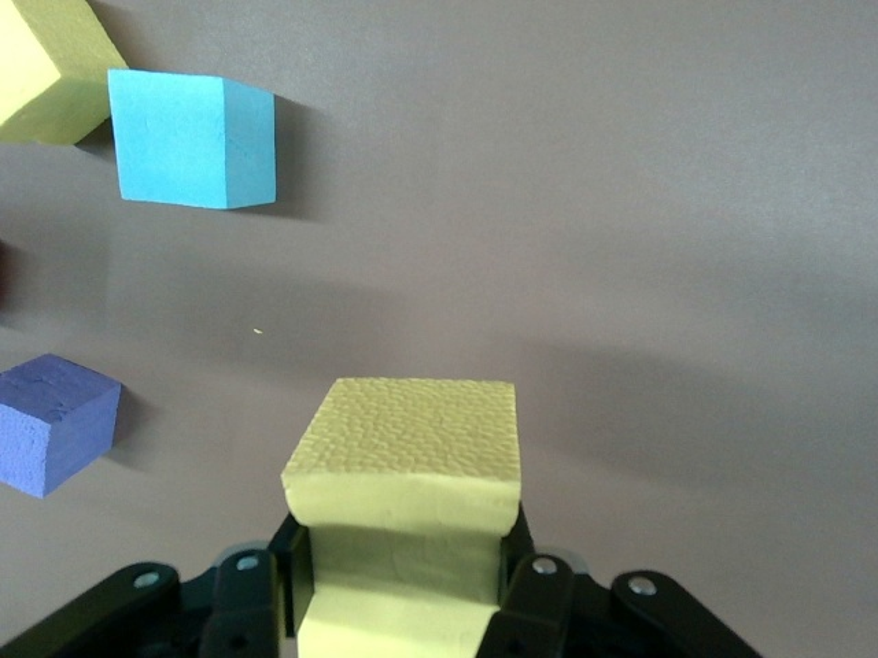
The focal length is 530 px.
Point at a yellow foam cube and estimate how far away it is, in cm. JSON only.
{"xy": [59, 54], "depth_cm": 26.2}
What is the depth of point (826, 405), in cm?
31.5
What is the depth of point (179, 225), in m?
0.333
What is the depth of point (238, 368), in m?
0.359
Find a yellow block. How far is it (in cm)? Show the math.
Pixel: (401, 476)
Edges: (297, 518), (515, 518)
Span in pixels = 515 - 297 = 218 px
Physical span: about 5.4 cm
Distance from the camera = focal length * physical span / span in pixels = 530 * 5.4 / 218 = 13.1 cm
